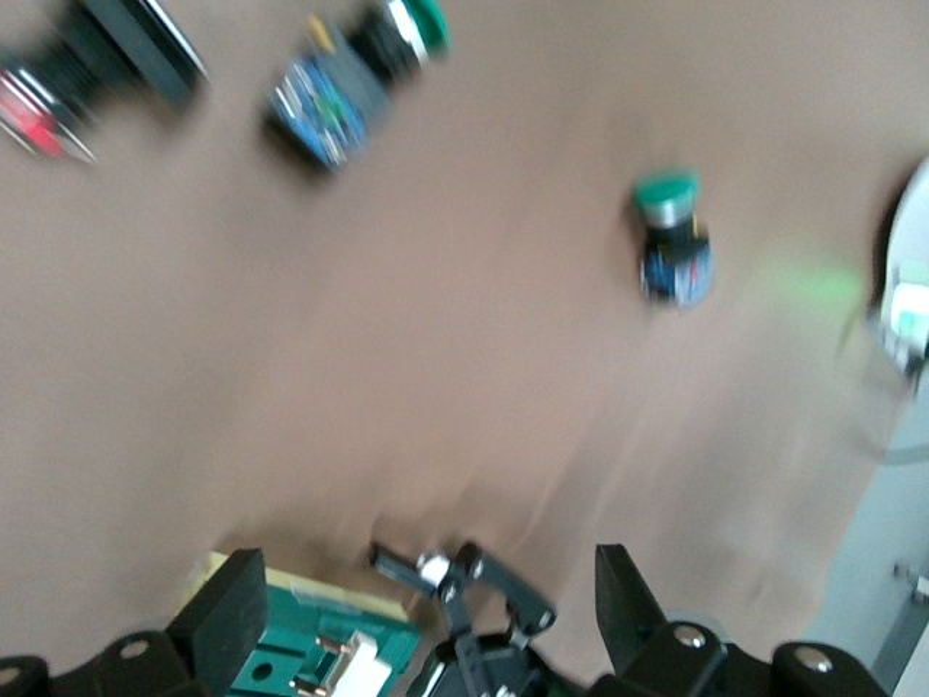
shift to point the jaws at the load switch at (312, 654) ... 61 mm to the left, then 93 mm down
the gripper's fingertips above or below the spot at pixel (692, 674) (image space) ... above
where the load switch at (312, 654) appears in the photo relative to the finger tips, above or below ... below
